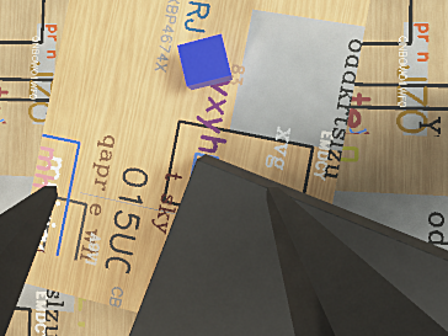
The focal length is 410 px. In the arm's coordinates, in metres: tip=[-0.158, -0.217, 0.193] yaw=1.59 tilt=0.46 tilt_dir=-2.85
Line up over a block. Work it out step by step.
Block: at (204, 62)
Where the gripper would land: (194, 167)
Offset right in the picture: about 0.003 m
Offset up in the picture: about 0.070 m
Picture right, in the arm's axes = (cos(yaw), sin(yaw)) = (cos(1.59), sin(1.59)) = (-0.019, 1.000)
Picture up, in the arm's axes = (-sin(yaw), cos(yaw)) = (-1.000, -0.019)
Move = offset right * picture right + offset up * picture up = 0.003 * (-0.019, 1.000) + 0.070 * (-1.000, -0.019) = (-0.070, 0.002) m
Target = tip + move = (-0.158, -0.217) + (-0.070, 0.002) = (-0.228, -0.215) m
Length of the move = sqrt((-0.070)^2 + 0.002^2) = 0.070 m
Lined up already (within 0.02 m)? 0.070 >= 0.02, so no
